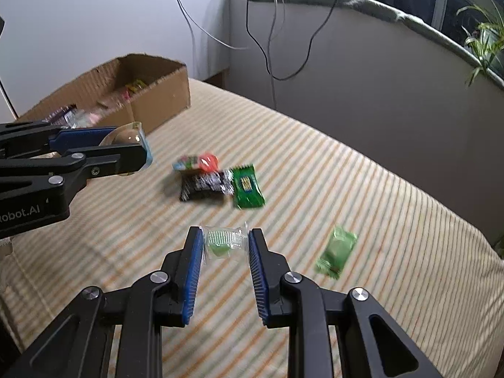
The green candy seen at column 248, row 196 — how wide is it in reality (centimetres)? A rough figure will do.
2
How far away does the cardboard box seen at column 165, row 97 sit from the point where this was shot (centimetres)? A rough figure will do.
26
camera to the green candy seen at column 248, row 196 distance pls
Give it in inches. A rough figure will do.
8
